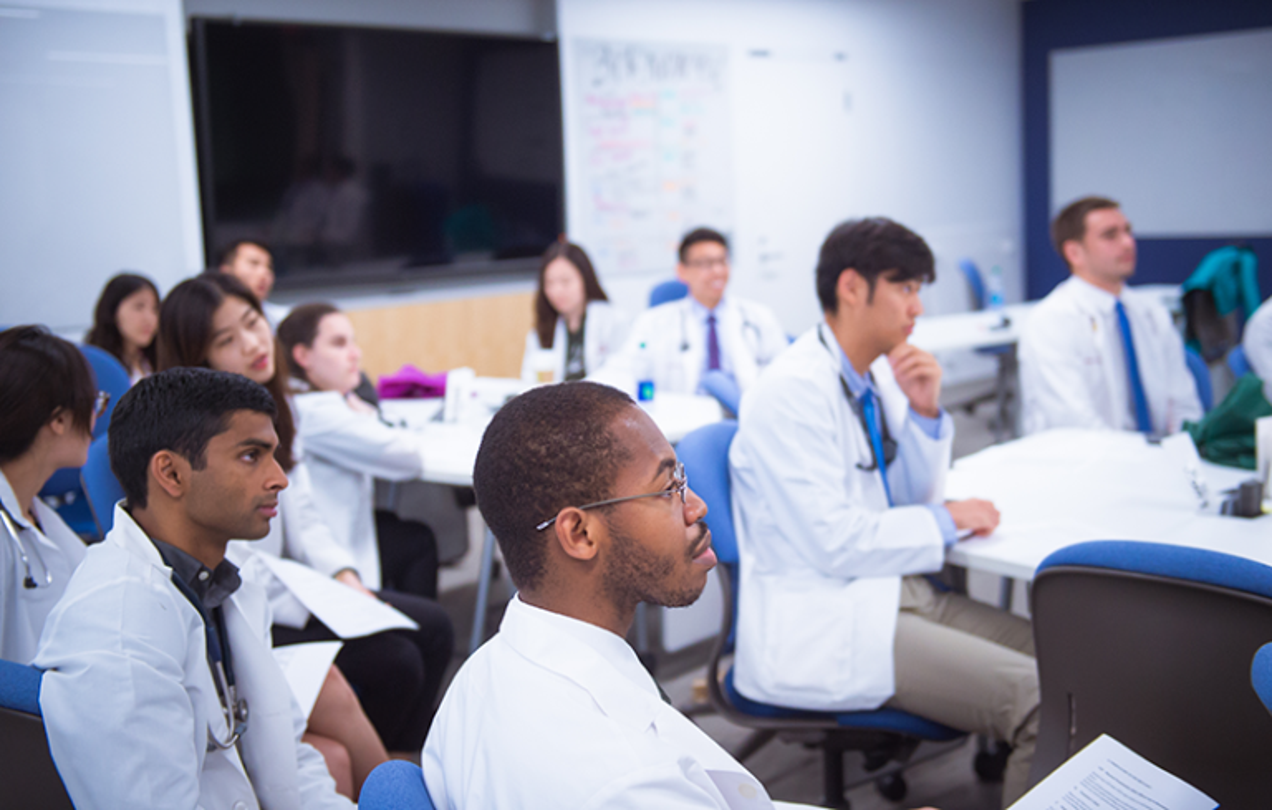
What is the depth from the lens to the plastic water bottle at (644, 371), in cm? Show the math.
Edge pixels: (645, 341), (645, 402)
True span across the view ~ 24.1 cm
Span in the image = 402 - 341 = 61 px
Focal length ~ 1040 px
Distance = focal length * true span / span in the image = 1040 * 24.1 / 61 = 410.9 cm
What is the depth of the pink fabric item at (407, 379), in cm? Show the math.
Edge pixels: (378, 382), (447, 379)
True span across the view ~ 26.6 cm
Span in the image = sqrt((447 - 378)**2 + (382 - 379)**2) = 69 px
Distance = focal length * true span / span in the image = 1040 * 26.6 / 69 = 400.9 cm
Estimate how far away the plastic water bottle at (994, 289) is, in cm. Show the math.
Edge pixels: (994, 265), (997, 308)
True span across the view ~ 26.4 cm
Span in the image = sqrt((997 - 994)**2 + (308 - 265)**2) = 43 px
Distance = focal length * true span / span in the image = 1040 * 26.4 / 43 = 638.5 cm
